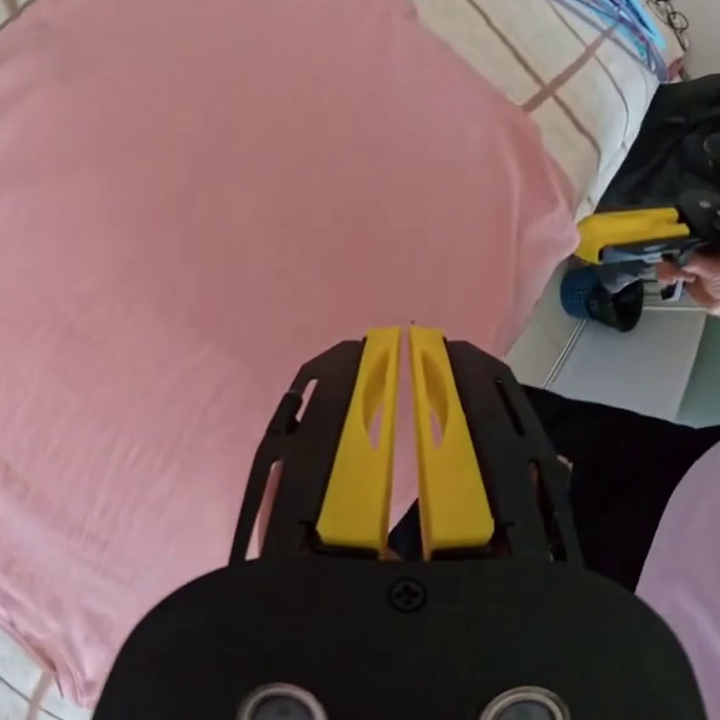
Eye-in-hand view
How much further away from here is the point at column 600, row 392 than the point at column 249, row 118?
A: 38.5 inches
B: 303.0 inches
C: 152.3 inches
D: 76.6 inches
A
How much further away from here is the point at column 544, row 81 than the point at column 279, row 106?
A: 11.3 inches
B: 4.5 inches
C: 7.1 inches
D: 2.8 inches
D
How much further away from here is the point at column 458, row 77 than the point at column 281, row 624?
A: 1.3 inches
B: 2.3 inches
C: 7.5 inches
D: 4.2 inches
C
At what distance from the camera does the point at column 221, row 600 appear?
A: 3.2 inches
B: 5.2 inches
C: 1.9 inches
D: 1.2 inches
C
Can you measure the point at column 249, row 118 to the point at column 600, row 392?
A: 58.1 inches
B: 33.0 inches
A
How much distance lies between the point at column 458, row 77 and the point at column 544, row 81, point to point?
A: 18.2 inches
B: 10.0 inches
C: 5.4 inches
C
How far apart are the point at column 281, row 624 and the point at column 221, row 600 in real space, point to point? In inches, please.
0.5 inches
